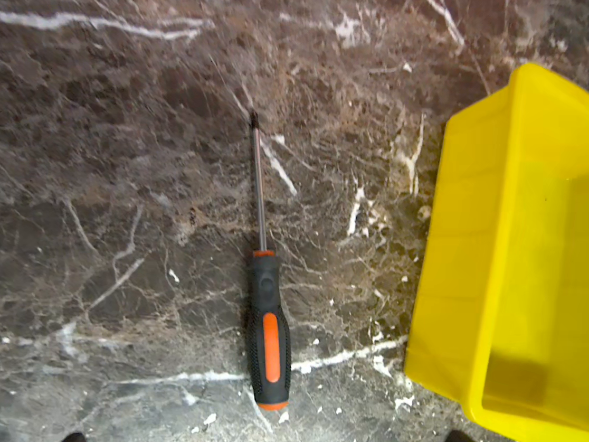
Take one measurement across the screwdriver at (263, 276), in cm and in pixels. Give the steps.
True span ≈ 19.9 cm
Edge pixels: (252, 110), (273, 410)
Apparent span = √((273 - 252)² + (410 - 110)²) = 301 px
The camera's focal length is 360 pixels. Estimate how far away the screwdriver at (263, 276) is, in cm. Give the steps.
Depth = focal length · true span / apparent span = 360 · 19.9 / 301 = 23.8 cm
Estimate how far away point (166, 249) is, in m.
0.24
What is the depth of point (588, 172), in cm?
33.9
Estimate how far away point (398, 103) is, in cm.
30.9
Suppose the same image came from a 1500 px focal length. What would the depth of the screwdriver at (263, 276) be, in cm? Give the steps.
Depth = focal length · true span / apparent span = 1500 · 19.9 / 301 = 99.2 cm
